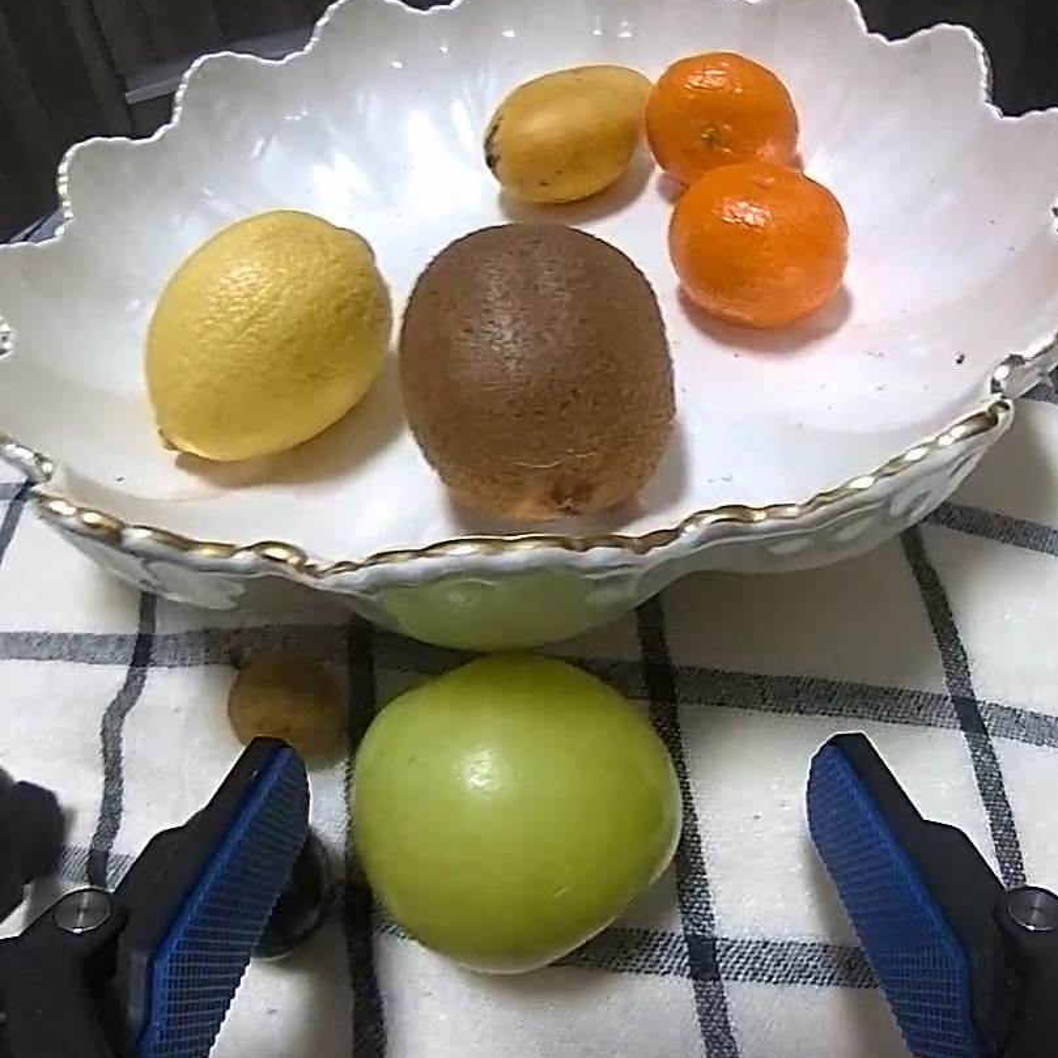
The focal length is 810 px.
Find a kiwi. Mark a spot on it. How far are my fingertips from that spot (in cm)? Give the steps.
Where the fingertips would meet: pixel (563, 750), depth ≈ 12.9 cm
Kiwi: pixel (532, 339), depth ≈ 14.0 cm
Ahead = object depth − fingertip depth = 14.0 − 12.9 = 1.1 cm
Right of the fingertips ≈ -0.5 cm
Down from the fingertips ≈ -7.0 cm
Distance = √(ahead² + right² + down²) = √(1.1² + (-0.5)² + (-7.0)²) = 7.1 cm
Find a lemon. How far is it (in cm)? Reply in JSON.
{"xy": [271, 327], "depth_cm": 15.7}
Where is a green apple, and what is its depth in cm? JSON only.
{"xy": [518, 806], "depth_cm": 9.9}
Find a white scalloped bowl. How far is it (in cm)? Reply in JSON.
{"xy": [816, 440], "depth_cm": 17.0}
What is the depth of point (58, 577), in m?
0.186
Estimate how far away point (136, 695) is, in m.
0.162
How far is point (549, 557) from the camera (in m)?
0.093
